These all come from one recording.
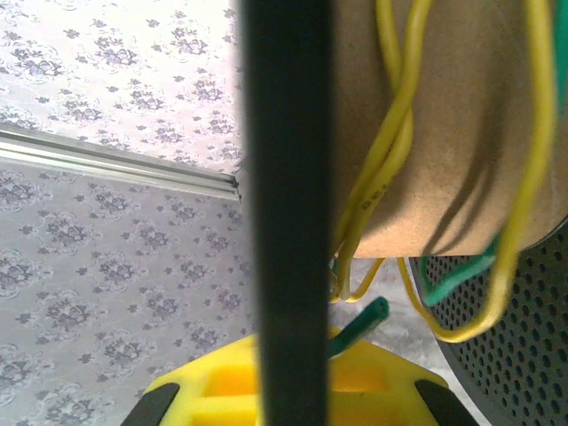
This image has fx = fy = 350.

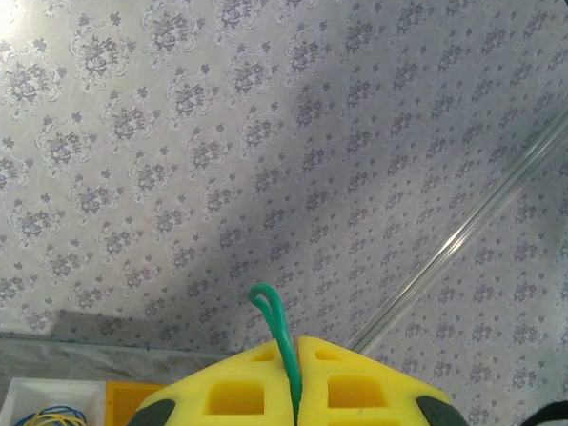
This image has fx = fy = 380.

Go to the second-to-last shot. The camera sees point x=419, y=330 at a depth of 42.4 centimetres.
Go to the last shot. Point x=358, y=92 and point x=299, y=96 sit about 10.2 centimetres from each other.
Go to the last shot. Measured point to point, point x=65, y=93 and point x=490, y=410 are 95.5 centimetres apart.
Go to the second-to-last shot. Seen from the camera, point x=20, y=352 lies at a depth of 39.9 centimetres.
